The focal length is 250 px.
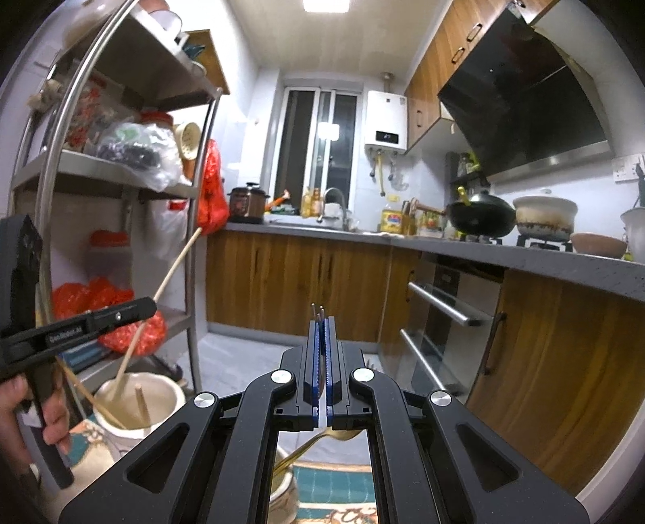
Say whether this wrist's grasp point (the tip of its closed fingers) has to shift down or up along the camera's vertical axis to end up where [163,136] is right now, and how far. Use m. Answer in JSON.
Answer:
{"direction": "up", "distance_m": 0.346}

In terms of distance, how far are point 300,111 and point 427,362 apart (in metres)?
2.317

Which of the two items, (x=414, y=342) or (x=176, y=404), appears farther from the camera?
(x=414, y=342)

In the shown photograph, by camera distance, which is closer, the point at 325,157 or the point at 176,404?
the point at 176,404

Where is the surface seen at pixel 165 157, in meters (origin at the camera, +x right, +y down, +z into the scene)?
(-0.383, -0.264, 0.472)

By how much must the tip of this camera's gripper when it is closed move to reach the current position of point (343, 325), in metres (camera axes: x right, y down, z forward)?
(0.132, 0.338, 1.434)

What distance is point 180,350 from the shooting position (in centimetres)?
119.6

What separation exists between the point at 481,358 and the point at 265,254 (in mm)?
1310

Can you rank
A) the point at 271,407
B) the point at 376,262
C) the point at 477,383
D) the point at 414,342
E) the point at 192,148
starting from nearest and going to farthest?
the point at 271,407, the point at 477,383, the point at 414,342, the point at 192,148, the point at 376,262

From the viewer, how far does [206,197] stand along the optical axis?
126.0 cm

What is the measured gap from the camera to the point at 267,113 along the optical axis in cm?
180.4

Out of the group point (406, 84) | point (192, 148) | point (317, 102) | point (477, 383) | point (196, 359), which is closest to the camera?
point (477, 383)

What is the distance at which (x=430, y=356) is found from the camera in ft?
2.503

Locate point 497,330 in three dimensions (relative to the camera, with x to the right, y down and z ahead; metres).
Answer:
(0.381, 0.140, 0.433)

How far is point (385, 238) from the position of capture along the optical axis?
1.454 metres

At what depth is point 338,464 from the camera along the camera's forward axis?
23.0 cm

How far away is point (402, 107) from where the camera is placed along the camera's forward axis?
1721 millimetres

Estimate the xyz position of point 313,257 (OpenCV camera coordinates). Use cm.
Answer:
(-6.0, -5.6, 151.4)

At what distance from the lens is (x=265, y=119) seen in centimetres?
181.2

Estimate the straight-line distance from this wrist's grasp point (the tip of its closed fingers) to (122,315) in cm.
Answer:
15.5

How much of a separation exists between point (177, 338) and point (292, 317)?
73.0 cm

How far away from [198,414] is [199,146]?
0.857 m

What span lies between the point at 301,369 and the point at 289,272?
1.455 metres

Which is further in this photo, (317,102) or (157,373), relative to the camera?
(317,102)

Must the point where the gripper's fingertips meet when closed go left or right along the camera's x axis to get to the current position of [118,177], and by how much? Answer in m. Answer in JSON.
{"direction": "left", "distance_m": 0.423}

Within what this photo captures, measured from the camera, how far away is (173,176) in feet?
1.708

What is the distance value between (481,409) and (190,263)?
3.047ft
